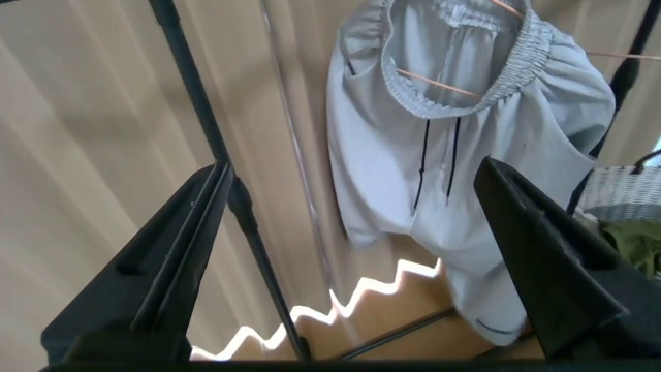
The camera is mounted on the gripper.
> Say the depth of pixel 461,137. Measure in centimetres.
Roughly 40 cm.
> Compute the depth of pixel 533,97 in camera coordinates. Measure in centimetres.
Roughly 33 cm.
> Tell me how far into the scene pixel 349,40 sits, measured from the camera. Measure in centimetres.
Roughly 44 cm.
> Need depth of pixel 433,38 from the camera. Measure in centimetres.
Roughly 39 cm.
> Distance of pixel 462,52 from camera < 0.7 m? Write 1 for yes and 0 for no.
1
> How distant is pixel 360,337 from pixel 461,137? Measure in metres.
Roughly 0.89 m.
